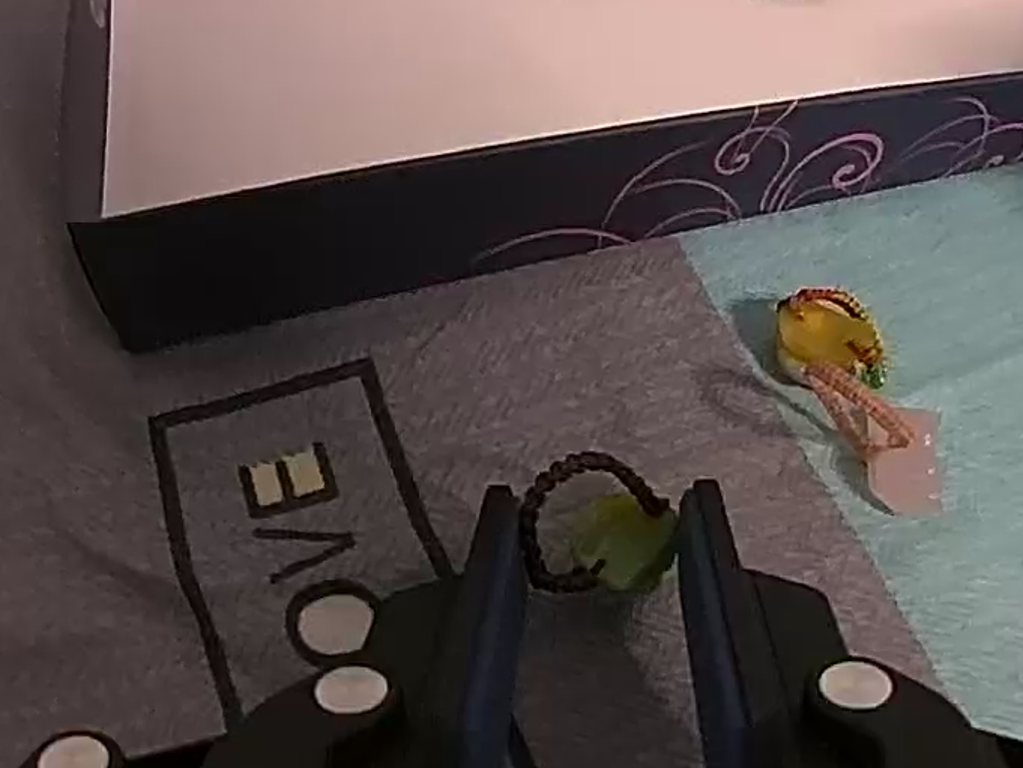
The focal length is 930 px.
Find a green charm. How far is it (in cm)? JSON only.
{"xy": [616, 540], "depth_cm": 12.9}
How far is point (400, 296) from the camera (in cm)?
16.2
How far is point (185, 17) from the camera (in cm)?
20.6
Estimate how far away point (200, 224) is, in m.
0.131
